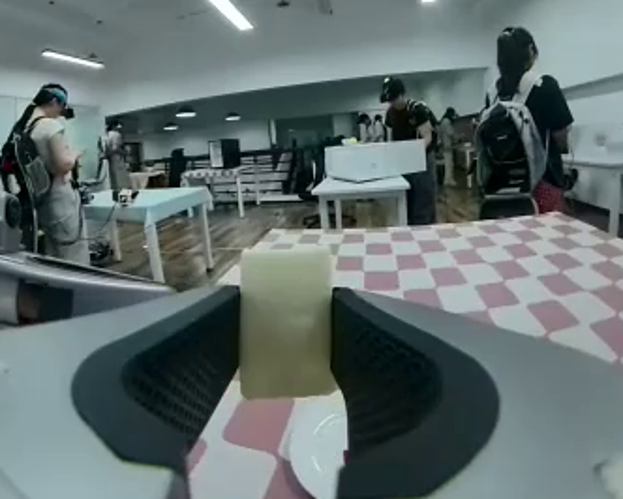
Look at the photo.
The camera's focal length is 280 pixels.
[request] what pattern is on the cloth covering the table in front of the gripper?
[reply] It has a checkered pattern in pinkish red and white.
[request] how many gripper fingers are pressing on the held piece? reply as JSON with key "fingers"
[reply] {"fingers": 2}
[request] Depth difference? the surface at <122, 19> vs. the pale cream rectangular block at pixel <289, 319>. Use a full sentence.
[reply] The distance from the camera to the surface at <122, 19> exceeds that to the pale cream rectangular block at pixel <289, 319> by 3.14 m.
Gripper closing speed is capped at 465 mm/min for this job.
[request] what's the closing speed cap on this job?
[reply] The gripper closing speed is capped at 465 mm/min.
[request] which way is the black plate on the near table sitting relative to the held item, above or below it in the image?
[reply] The plate is white, not black, and it shows below the held item in the image.
